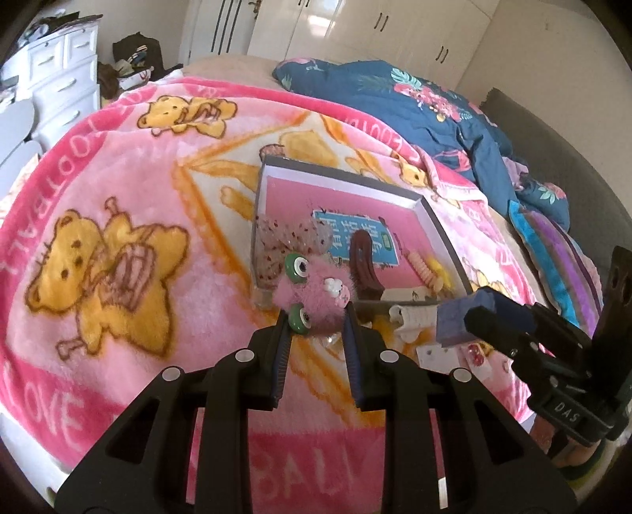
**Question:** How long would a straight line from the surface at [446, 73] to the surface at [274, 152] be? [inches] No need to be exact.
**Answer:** 116 inches

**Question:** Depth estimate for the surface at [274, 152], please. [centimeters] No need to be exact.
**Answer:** 41 centimeters

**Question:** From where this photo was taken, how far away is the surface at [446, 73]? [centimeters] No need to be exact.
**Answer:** 198 centimeters

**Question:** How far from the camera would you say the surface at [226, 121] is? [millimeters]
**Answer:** 438 millimeters

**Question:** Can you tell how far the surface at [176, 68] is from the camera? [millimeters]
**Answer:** 2055 millimeters

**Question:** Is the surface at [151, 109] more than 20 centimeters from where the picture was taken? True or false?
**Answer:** true

